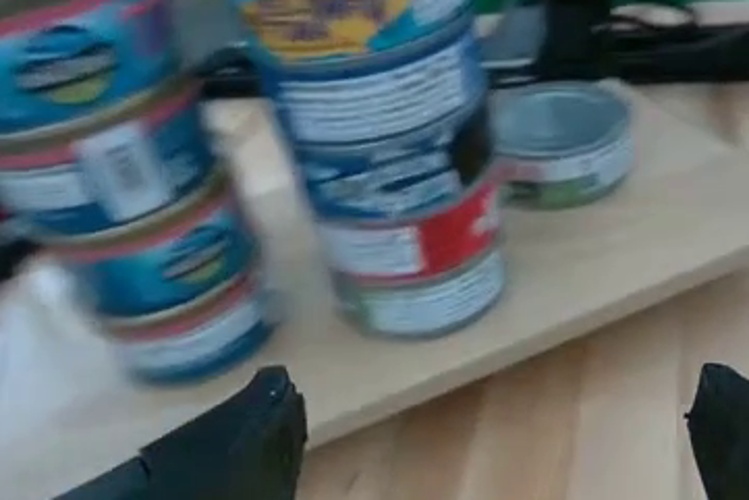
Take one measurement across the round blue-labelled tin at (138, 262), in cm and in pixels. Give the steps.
Actual size ≈ 6.6 cm
Endpoints: (79, 283), (250, 224)
Apparent size = sqrt((250 - 79)^2 + (283 - 224)^2) = 181 px
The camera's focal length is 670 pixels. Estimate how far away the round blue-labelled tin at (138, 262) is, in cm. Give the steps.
Depth = focal length * actual size / apparent size = 670 * 6.6 / 181 = 24.4 cm
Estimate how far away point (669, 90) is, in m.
0.537
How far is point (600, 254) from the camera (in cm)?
31.7
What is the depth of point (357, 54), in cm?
20.9
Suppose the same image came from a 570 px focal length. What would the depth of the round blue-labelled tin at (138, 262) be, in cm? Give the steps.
Depth = focal length * actual size / apparent size = 570 * 6.6 / 181 = 20.8 cm
